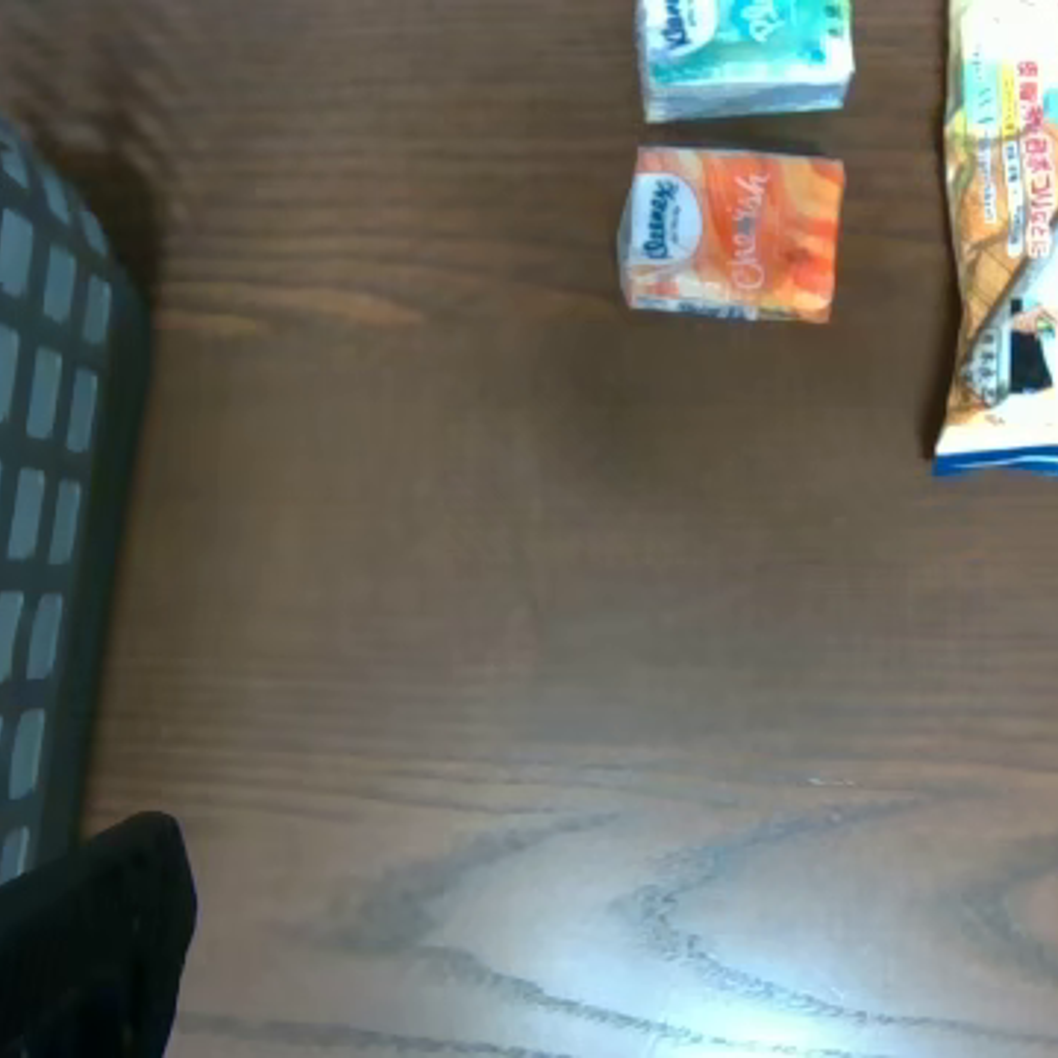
### Is the orange Kleenex pack too wide to go between the gripper's fingers at their full opening of 4.4cm?
yep

### Picture the camera frozen in place: which way must the orange Kleenex pack move to reach the horizontal centre of the image?
left

